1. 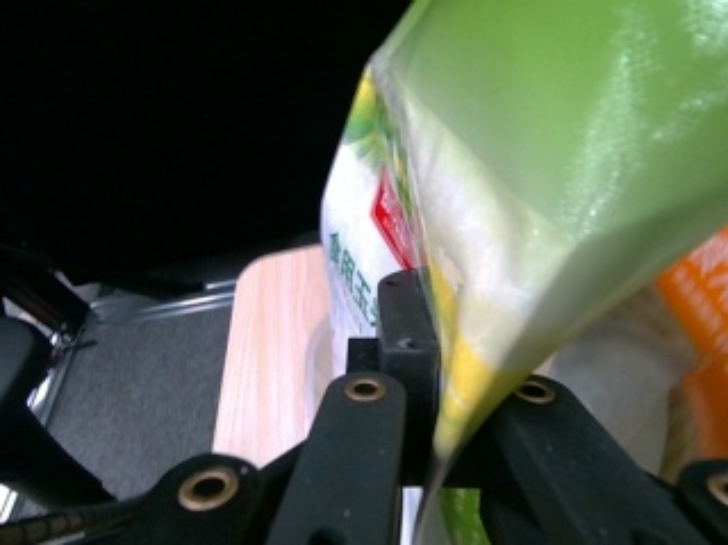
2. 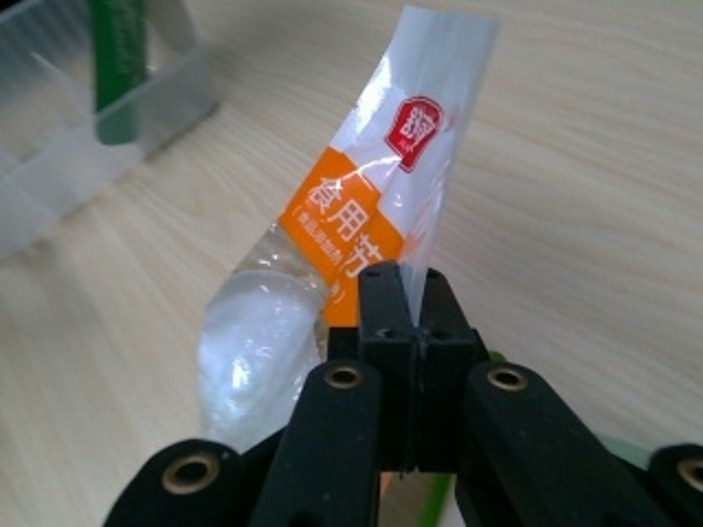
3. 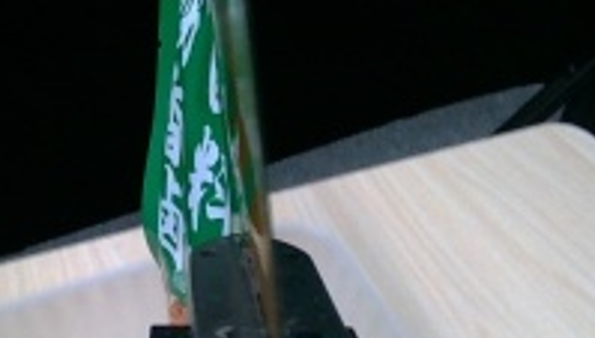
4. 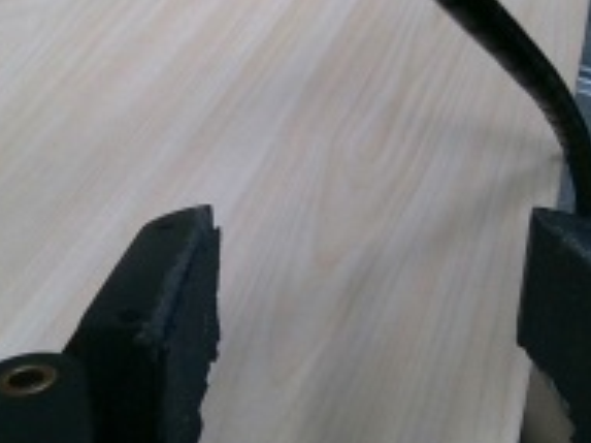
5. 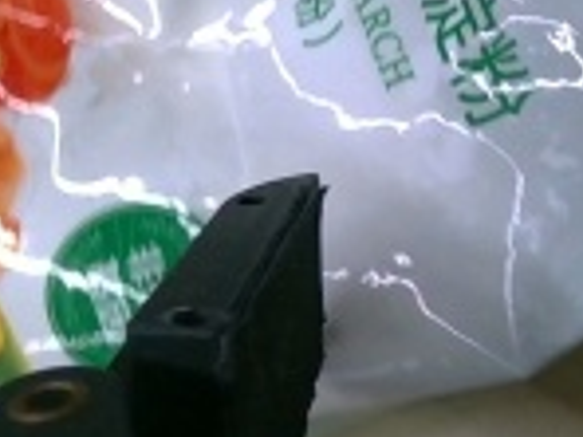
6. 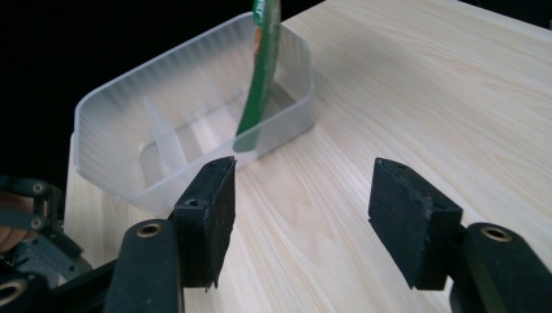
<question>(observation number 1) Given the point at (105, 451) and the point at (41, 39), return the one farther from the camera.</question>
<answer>The point at (105, 451)</answer>
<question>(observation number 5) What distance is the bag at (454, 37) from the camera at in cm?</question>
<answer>9.3 centimeters</answer>
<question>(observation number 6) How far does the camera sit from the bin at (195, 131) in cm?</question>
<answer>37.7 centimeters</answer>
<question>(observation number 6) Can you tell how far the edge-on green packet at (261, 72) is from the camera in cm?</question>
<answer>24.0 centimeters</answer>
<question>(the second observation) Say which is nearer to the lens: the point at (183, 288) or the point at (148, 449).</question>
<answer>The point at (148, 449)</answer>
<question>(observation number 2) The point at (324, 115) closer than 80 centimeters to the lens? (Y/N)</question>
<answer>Y</answer>
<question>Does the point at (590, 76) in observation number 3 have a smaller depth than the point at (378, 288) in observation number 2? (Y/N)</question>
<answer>N</answer>
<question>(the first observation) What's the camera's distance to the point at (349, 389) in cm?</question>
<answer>7.3 centimeters</answer>
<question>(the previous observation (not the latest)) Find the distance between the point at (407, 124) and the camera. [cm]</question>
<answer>9.6 centimeters</answer>
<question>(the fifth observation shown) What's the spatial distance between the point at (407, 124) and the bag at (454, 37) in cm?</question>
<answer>1.1 centimeters</answer>
